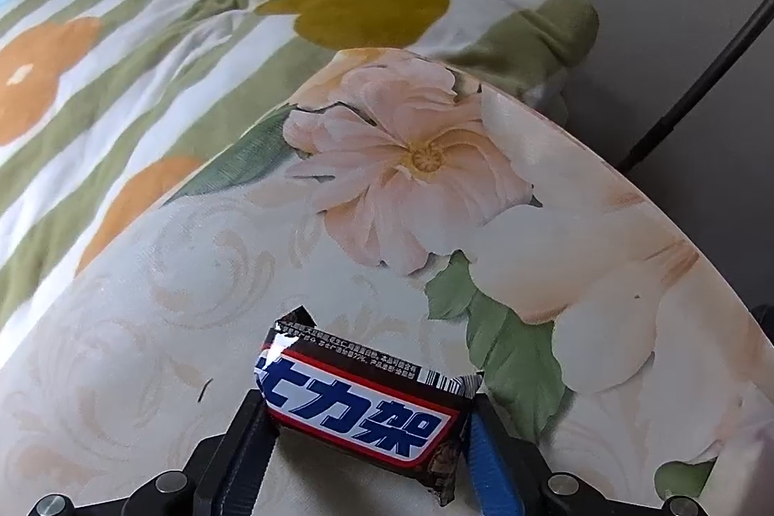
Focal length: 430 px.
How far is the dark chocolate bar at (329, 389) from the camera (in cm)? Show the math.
Actual size ~ 5.9 cm
Endpoints: (257, 362), (461, 440)
Size in the image = sqrt((461 - 257)**2 + (440 - 362)**2) = 218 px
Distance = focal length * actual size / size in the image = 430 * 5.9 / 218 = 11.6 cm
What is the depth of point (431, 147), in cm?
15.8
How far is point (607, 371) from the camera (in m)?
0.131
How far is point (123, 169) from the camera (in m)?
0.356
